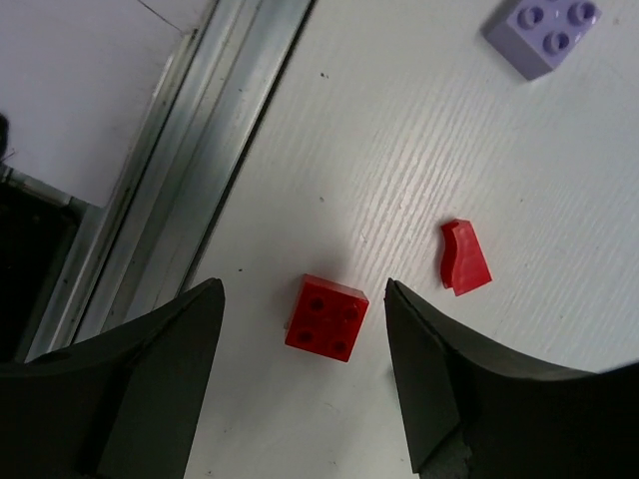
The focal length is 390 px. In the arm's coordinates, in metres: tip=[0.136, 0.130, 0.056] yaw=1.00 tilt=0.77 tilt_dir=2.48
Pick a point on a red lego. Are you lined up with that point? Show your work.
Red lego: at (329, 311)
Where the gripper would land if lowered straight down: (299, 267)
Offset right in the picture ~ 0.014 m
Offset up in the picture ~ -0.017 m
Picture right, in the arm's axes = (cos(yaw), sin(yaw)) = (cos(1.00), sin(1.00)) = (0.540, 0.841)
Picture up, in the arm's axes = (-sin(yaw), cos(yaw)) = (-0.841, 0.540)
Move = offset right * picture right + offset up * picture up = 0.014 * (0.540, 0.841) + (-0.017) * (-0.841, 0.540) = (0.022, 0.003) m
New position = tip + move = (0.136, 0.130) + (0.022, 0.003) = (0.158, 0.133) m
Distance to move = sqrt(0.022**2 + 0.003**2) = 0.022 m
Lined up (within 0.02 m)? 0.022 >= 0.02, so no
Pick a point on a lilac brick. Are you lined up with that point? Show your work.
Lilac brick: at (540, 30)
Where the gripper would land if lowered straight down: (299, 267)
Offset right in the picture ~ 0.105 m
Offset up in the picture ~ 0.108 m
Picture right, in the arm's axes = (cos(yaw), sin(yaw)) = (cos(1.00), sin(1.00)) = (0.540, 0.841)
Picture up, in the arm's axes = (-sin(yaw), cos(yaw)) = (-0.841, 0.540)
Move = offset right * picture right + offset up * picture up = 0.105 * (0.540, 0.841) + 0.108 * (-0.841, 0.540) = (-0.034, 0.147) m
New position = tip + move = (0.136, 0.130) + (-0.034, 0.147) = (0.102, 0.277) m
Distance to move = sqrt((-0.034)**2 + 0.147**2) = 0.151 m
Lined up (within 0.02 m)? 0.151 >= 0.02, so no
